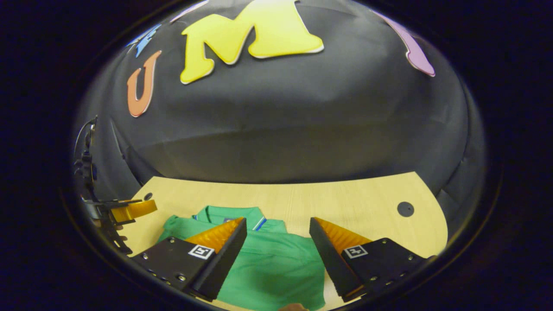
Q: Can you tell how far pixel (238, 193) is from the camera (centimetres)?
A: 35.2 cm
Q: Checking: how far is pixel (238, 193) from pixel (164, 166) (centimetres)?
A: 37.2 cm
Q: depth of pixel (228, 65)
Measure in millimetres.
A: 217 mm
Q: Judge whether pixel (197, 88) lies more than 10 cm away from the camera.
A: yes
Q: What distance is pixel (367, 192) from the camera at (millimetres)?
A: 278 mm
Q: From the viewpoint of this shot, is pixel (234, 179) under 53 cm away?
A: yes
